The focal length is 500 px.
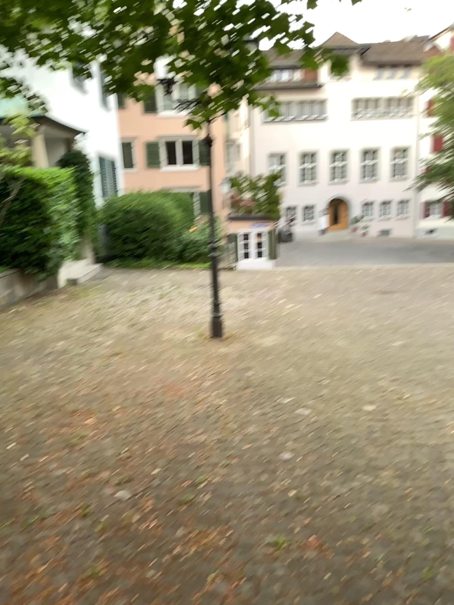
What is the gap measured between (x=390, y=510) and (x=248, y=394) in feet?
6.49

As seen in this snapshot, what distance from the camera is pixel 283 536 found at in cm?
244

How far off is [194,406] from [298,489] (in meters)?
1.52

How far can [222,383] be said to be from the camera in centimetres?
481

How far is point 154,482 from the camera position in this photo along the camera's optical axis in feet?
9.81

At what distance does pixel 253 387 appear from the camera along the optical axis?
4.66 m

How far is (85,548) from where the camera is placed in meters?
2.39

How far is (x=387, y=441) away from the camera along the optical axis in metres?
3.46

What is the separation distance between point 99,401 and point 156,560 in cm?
224

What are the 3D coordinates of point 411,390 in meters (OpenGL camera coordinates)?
(1.63, -0.79, -4.47)

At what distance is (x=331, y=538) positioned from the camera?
7.91 ft

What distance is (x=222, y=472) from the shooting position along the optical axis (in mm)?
3086

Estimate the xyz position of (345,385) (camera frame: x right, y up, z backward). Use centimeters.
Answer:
(108, -78, -465)

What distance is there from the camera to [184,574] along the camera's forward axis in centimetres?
219

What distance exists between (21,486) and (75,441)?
62 centimetres

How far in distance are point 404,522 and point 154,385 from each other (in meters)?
2.77

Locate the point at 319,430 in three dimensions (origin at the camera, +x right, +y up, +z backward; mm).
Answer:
(666, -945, -3678)
